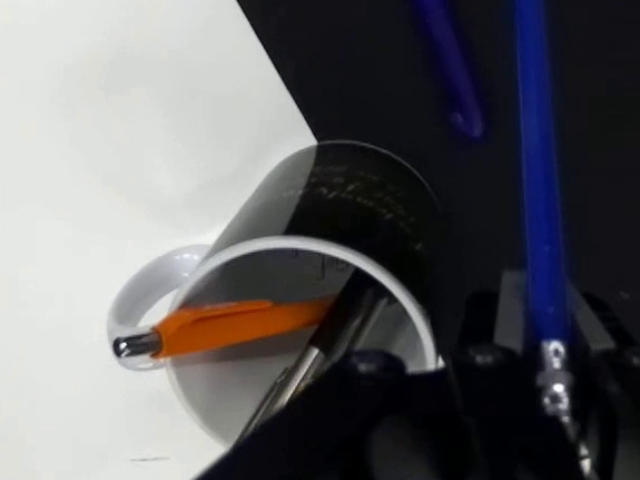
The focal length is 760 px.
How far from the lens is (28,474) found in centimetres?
41.7

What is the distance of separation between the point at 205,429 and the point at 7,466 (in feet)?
0.688

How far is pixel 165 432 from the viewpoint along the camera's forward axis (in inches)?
15.43

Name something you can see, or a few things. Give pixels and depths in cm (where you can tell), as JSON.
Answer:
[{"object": "orange pen", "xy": [243, 326], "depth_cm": 25.7}, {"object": "pencil", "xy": [538, 108]}]

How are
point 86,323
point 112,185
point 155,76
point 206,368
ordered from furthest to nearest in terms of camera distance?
1. point 86,323
2. point 112,185
3. point 155,76
4. point 206,368

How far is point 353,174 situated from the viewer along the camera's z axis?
0.909 feet

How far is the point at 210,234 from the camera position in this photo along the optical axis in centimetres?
34.3

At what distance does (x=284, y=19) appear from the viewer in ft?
0.978

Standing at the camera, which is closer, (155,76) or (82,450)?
(155,76)

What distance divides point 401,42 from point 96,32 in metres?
0.123

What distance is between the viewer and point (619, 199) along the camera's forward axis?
0.304 metres

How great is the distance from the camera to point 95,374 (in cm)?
38.4

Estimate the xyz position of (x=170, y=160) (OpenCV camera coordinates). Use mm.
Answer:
(-63, -34, 331)

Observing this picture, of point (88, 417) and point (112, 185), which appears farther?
point (88, 417)

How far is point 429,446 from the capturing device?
0.121 meters

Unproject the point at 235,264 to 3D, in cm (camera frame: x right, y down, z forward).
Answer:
(-3.1, 0.9, 28.5)

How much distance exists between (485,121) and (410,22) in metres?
0.049

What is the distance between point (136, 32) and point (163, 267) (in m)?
0.096
